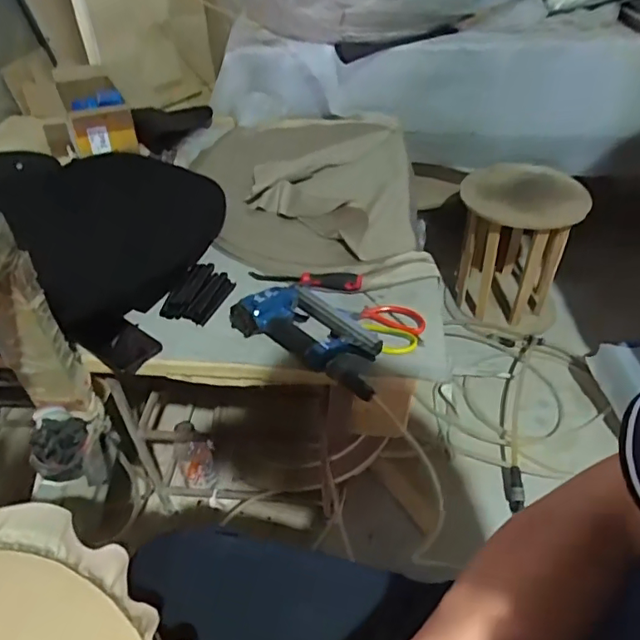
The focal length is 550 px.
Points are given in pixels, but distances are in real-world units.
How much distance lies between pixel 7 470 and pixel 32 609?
0.908 m

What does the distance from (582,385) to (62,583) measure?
1.219 metres

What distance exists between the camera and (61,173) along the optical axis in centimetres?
132.5

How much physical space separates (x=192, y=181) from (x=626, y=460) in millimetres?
1037

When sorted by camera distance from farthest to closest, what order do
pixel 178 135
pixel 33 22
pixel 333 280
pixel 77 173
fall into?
pixel 33 22
pixel 178 135
pixel 77 173
pixel 333 280

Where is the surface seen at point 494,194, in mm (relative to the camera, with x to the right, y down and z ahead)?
(428, -309, 1344)

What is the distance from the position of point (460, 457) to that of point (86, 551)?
89.9 cm

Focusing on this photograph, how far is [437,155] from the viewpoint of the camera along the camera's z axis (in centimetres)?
145.0

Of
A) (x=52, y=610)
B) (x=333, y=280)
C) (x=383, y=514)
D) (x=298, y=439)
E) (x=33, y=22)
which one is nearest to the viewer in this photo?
(x=52, y=610)

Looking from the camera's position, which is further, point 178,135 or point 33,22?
point 33,22

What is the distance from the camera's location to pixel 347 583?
0.519 m

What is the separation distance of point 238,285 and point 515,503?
706 millimetres

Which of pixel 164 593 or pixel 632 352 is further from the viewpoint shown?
pixel 632 352

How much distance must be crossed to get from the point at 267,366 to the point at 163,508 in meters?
0.567

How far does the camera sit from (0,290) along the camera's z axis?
24.10 inches

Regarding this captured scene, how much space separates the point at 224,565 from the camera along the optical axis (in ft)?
1.848

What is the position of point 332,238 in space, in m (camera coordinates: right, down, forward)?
(0.022, -0.152, 1.014)

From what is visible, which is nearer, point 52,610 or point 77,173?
point 52,610

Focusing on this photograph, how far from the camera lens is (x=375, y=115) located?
1.419m

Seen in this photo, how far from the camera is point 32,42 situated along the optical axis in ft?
5.626

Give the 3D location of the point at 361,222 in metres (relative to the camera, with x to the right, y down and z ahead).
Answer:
(0.081, -0.187, 1.050)

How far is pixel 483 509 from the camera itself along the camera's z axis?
1153 mm

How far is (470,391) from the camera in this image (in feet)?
4.343
